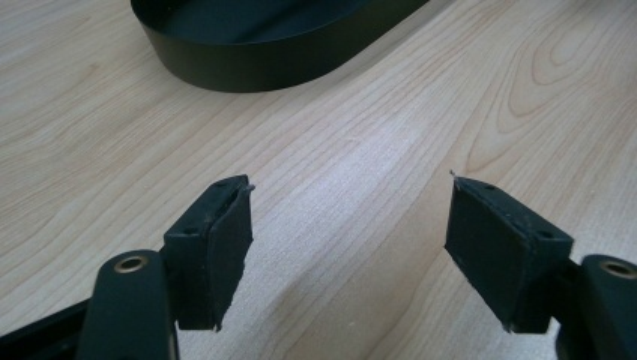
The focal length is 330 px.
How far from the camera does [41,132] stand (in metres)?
0.176

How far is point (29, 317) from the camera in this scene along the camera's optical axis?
0.398ft

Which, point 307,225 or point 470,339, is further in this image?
point 307,225

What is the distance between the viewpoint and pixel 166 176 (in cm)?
15.5

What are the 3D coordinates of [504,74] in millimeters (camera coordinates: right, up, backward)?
(103, 59, -181)

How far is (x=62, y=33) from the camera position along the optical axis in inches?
9.03

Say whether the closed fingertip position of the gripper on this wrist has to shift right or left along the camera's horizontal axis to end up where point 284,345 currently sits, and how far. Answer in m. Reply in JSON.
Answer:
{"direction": "left", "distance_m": 0.021}

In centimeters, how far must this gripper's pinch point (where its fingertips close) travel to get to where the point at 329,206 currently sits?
2.8

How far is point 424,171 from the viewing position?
0.148 metres

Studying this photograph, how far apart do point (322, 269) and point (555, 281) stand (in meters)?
0.077

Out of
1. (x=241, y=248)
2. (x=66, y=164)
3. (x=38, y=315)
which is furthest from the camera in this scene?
(x=66, y=164)

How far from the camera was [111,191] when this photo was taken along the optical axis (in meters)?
0.152

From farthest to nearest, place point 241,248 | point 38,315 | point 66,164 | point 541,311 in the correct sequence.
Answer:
point 66,164, point 38,315, point 241,248, point 541,311

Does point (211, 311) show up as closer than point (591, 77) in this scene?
Yes

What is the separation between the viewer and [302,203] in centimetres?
14.3

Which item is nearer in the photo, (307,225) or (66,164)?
(307,225)

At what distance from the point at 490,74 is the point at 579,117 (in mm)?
48

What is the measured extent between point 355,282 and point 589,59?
7.36 inches

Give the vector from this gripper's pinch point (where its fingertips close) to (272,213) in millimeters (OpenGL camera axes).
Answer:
(-29, -7, -27)

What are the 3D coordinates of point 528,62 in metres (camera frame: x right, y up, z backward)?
(0.120, 0.068, -0.185)

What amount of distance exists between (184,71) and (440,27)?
0.161 meters

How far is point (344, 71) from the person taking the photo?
7.49 inches

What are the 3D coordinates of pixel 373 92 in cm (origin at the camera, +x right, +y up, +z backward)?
(3.0, 4.9, -17.9)

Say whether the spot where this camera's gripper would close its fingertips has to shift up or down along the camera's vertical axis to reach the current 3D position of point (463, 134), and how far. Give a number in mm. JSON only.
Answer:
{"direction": "up", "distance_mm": 30}

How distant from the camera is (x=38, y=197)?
0.152 meters

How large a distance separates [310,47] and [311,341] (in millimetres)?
141

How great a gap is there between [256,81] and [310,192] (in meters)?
0.075
